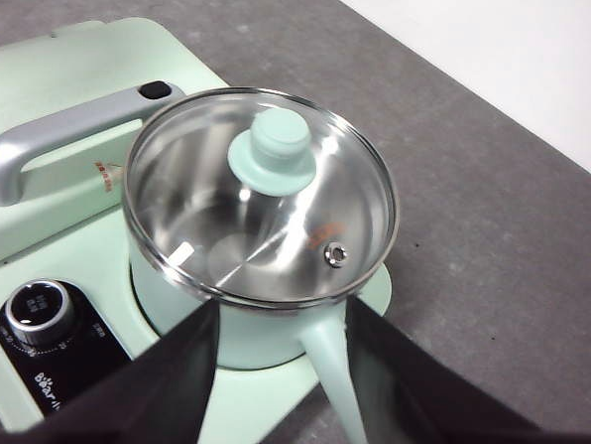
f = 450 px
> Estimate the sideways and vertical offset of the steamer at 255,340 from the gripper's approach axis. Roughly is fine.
1 centimeter to the left, 8 centimeters down
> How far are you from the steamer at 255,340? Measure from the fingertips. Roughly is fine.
12 centimeters
